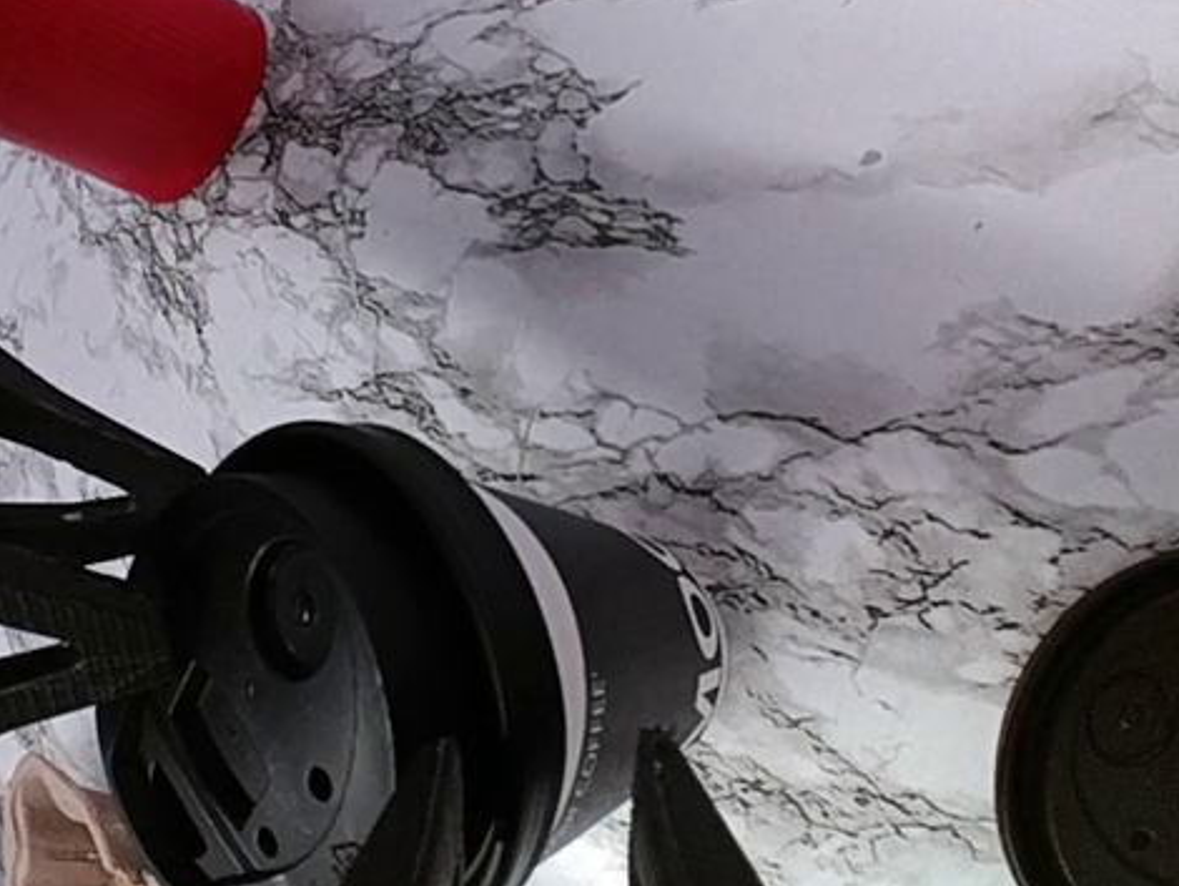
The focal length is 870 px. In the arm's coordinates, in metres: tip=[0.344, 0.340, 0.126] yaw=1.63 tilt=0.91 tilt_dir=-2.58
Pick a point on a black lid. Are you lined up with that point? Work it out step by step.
Black lid: pixel (1177, 756)
Spot straight below the gripper: (573, 771)
Offset right in the picture ≈ 0.084 m
Offset up in the picture ≈ -0.018 m
Picture right, in the arm's axes = (cos(yaw), sin(yaw)) = (cos(1.63), sin(1.63)) = (-0.059, 0.998)
Picture up, in the arm's axes = (-sin(yaw), cos(yaw)) = (-0.998, -0.059)
Move = offset right × picture right + offset up × picture up = 0.084 × (-0.059, 0.998) + (-0.018) × (-0.998, -0.059) = (0.013, 0.085) m
New position = tip + move = (0.344, 0.340) + (0.013, 0.085) = (0.357, 0.425) m
Distance to move = √(0.013² + 0.085²) = 0.086 m
Lined up (within 0.02 m)? 0.086 ≥ 0.02, so no
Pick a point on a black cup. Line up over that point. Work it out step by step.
Black cup: pixel (370, 606)
Spot straight below the gripper: (573, 771)
Offset right in the picture ≈ -0.016 m
Offset up in the picture ≈ 0.021 m
Picture right, in the arm's axes = (cos(yaw), sin(yaw)) = (cos(1.63), sin(1.63)) = (-0.059, 0.998)
Picture up, in the arm's axes = (-sin(yaw), cos(yaw)) = (-0.998, -0.059)
Move = offset right × picture right + offset up × picture up = -0.016 × (-0.059, 0.998) + 0.021 × (-0.998, -0.059) = (-0.020, -0.017) m
New position = tip + move = (0.344, 0.340) + (-0.020, -0.017) = (0.324, 0.323) m
Distance to move = √((-0.020)² + (-0.017)²) = 0.026 m
Lined up already (within 0.02 m)? 0.026 ≥ 0.02, so no
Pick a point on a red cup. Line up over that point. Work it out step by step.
Red cup: pixel (58, 36)
Spot straight below the gripper: (573, 771)
Offset right in the picture ≈ -0.223 m
Offset up in the picture ≈ 0.220 m
Picture right, in the arm's axes = (cos(yaw), sin(yaw)) = (cos(1.63), sin(1.63)) = (-0.059, 0.998)
Picture up, in the arm's axes = (-sin(yaw), cos(yaw)) = (-0.998, -0.059)
Move = offset right × picture right + offset up × picture up = -0.223 × (-0.059, 0.998) + 0.220 × (-0.998, -0.059) = (-0.206, -0.236) m
New position = tip + move = (0.344, 0.340) + (-0.206, -0.236) = (0.138, 0.104) m
Distance to move = √((-0.206)² + (-0.236)²) = 0.313 m
Lined up already (within 0.02 m)? 0.313 ≥ 0.02, so no
